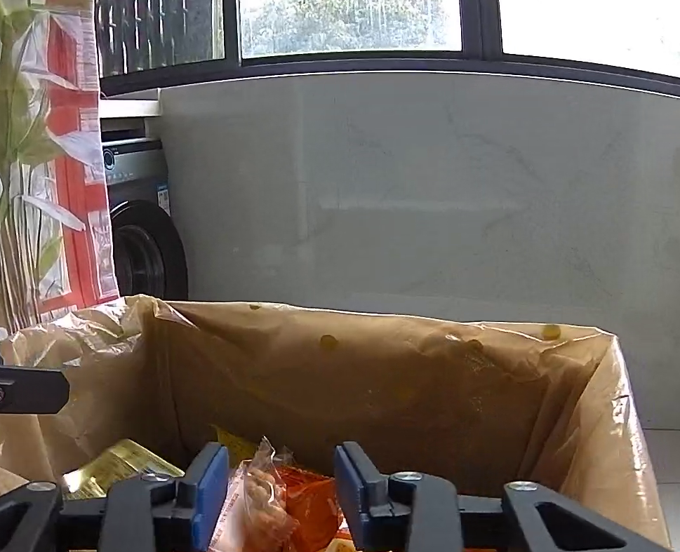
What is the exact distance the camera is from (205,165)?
1.46 metres

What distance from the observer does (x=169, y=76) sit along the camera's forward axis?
1.50m

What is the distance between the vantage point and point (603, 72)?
1.29 meters

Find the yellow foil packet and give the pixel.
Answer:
[120,466]

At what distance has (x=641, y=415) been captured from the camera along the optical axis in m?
1.41

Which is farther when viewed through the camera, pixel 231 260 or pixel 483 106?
pixel 231 260

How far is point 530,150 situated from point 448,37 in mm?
409

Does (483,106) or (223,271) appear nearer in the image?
(483,106)

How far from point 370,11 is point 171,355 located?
1.36 metres

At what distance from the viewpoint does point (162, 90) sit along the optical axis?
141.2cm

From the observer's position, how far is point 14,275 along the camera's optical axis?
622 millimetres

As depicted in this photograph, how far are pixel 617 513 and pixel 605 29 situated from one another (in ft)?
5.13

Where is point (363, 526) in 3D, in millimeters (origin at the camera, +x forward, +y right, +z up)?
(90, 5, -47)

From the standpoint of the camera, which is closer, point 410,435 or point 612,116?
point 410,435

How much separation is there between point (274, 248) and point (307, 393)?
1.20 meters

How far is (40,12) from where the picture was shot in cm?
60.4

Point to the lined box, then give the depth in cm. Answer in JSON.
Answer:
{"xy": [421, 382], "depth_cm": 28.3}

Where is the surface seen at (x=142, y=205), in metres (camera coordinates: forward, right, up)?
(1.251, -0.491, 0.186)

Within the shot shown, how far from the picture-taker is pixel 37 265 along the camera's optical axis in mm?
662
